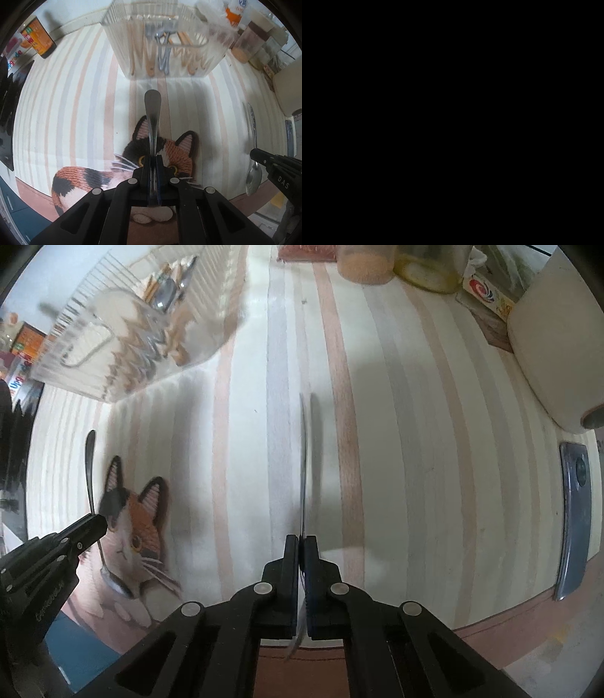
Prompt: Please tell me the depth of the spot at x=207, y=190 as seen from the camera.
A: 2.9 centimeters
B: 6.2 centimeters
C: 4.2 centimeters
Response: B

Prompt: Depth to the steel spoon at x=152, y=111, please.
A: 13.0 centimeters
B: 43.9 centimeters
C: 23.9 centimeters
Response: A

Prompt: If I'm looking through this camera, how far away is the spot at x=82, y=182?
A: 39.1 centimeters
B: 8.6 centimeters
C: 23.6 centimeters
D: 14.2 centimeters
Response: D

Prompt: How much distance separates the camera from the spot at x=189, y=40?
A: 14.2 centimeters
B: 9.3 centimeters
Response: B

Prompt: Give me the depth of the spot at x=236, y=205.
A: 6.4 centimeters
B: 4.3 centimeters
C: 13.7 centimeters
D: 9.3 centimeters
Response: C

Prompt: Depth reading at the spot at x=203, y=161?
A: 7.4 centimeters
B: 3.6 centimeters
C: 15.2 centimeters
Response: C

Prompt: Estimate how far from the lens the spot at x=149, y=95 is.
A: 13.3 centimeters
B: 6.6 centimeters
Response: A

